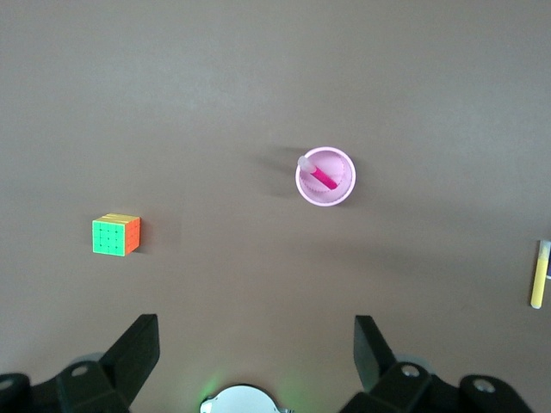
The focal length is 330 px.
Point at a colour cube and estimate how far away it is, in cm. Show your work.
Pixel: (115, 231)
Edge pixels: (116, 213), (116, 255)
Apparent size = 255 - 213 = 42 px
Physical size ~ 7.9 cm
Depth = focal length * physical size / apparent size = 330 * 7.9 / 42 = 62.1 cm
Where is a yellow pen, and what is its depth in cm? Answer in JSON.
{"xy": [538, 287], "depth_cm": 61.1}
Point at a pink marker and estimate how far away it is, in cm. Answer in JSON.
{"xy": [305, 163], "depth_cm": 49.1}
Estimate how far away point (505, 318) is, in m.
0.64
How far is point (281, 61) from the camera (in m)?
0.56
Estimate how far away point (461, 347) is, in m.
0.66
